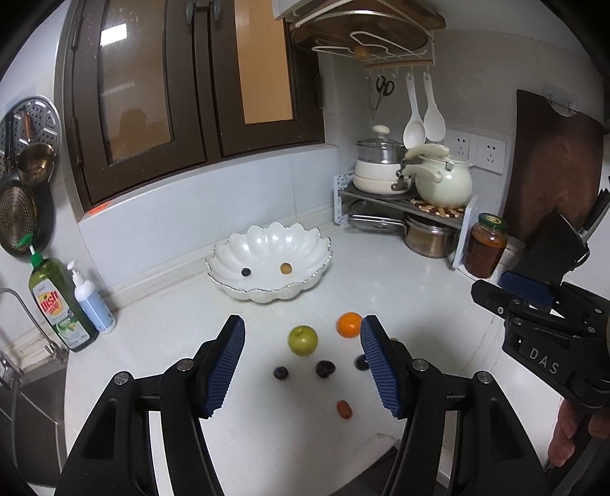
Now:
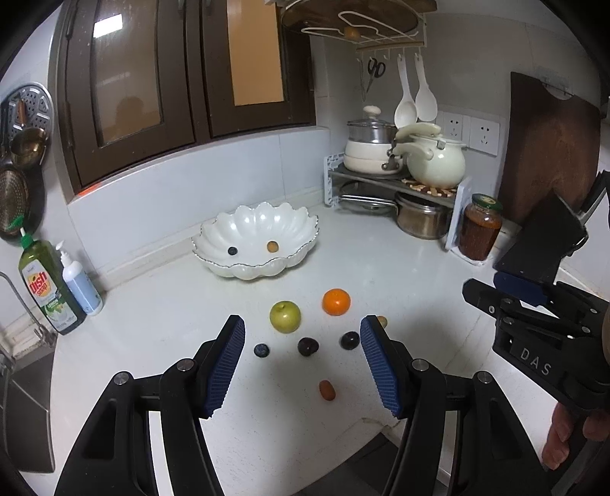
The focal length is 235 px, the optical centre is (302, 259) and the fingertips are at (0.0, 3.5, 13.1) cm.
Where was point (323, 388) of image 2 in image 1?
[340, 408]
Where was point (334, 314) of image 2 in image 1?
[348, 336]
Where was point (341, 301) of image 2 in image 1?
[355, 325]
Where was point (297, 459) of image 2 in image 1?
[317, 472]
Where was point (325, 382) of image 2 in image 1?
[342, 401]
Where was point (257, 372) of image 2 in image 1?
[277, 392]
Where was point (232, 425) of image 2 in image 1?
[254, 443]
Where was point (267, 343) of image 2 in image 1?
[286, 365]
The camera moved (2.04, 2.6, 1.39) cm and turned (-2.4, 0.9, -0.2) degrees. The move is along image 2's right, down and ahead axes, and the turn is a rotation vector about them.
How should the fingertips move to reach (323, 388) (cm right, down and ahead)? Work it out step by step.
In image 1: (340, 408)
Lens distortion: too large to triangulate
Depth ≈ 25.8 cm
Right of the camera ≈ 2.6 cm
Down from the camera ≈ 16.0 cm
From the fingertips = (right, down, depth) − fingertips = (2.6, 16.0, 25.8) − (0.0, 3.5, 13.1) = (2.6, 12.5, 12.7) cm
Is that point where the fingertips would close? no
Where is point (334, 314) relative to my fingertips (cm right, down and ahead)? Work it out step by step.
In image 1: (348, 336)
Lens distortion: too large to triangulate
Depth ≈ 36.6 cm
Right of the camera ≈ 5.0 cm
Down from the camera ≈ 8.9 cm
From the fingertips = (right, down, depth) − fingertips = (5.0, 8.9, 36.6) − (0.0, 3.5, 13.1) = (5.0, 5.4, 23.5) cm
Is that point where the fingertips would close? no
